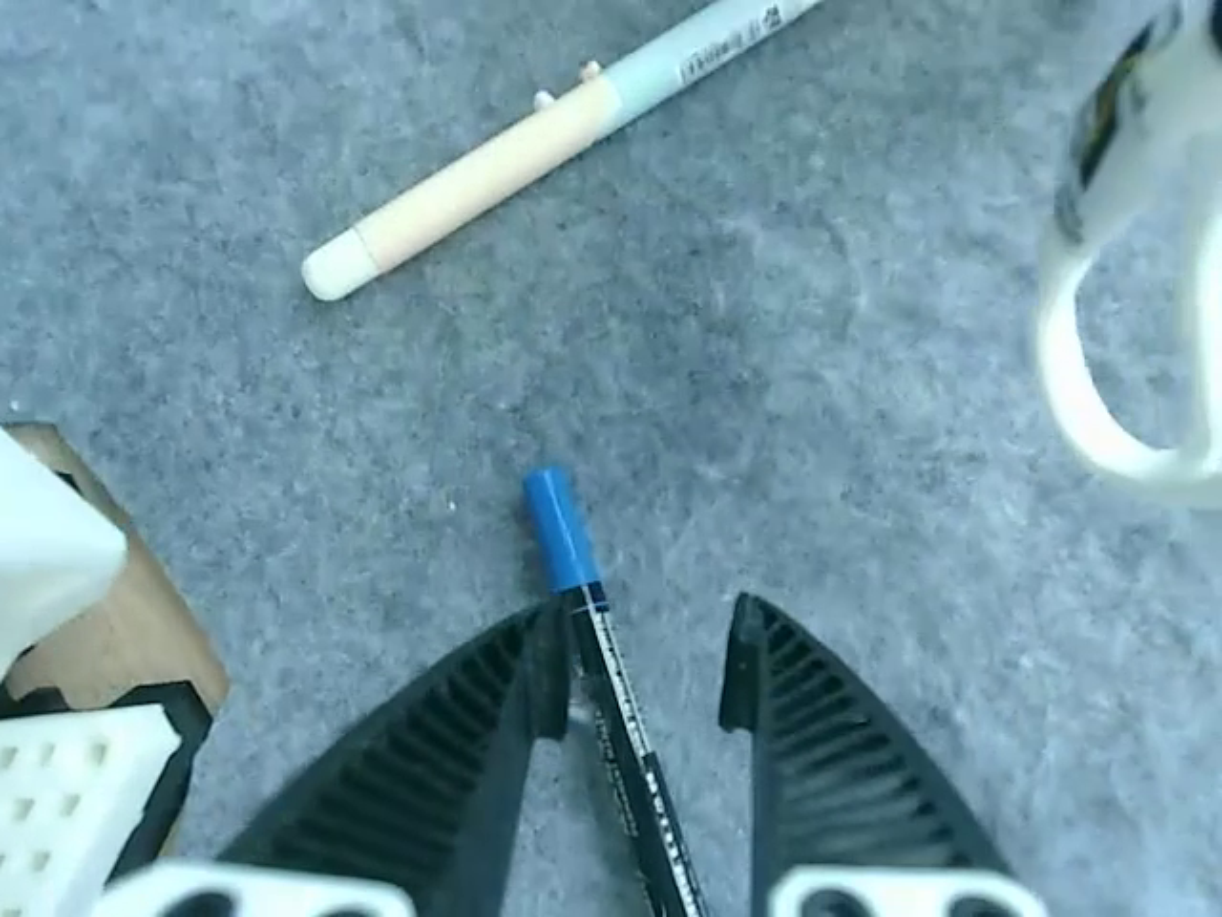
[request] Need depth of the cream pen located at [554, 138] from the camera.
[A] 19 cm [B] 40 cm
[reply] A
[request] For a two-finger grasp, how wide is the blue cap located at [562, 530], in centimetres? Roughly is fine.
[reply] 1 cm
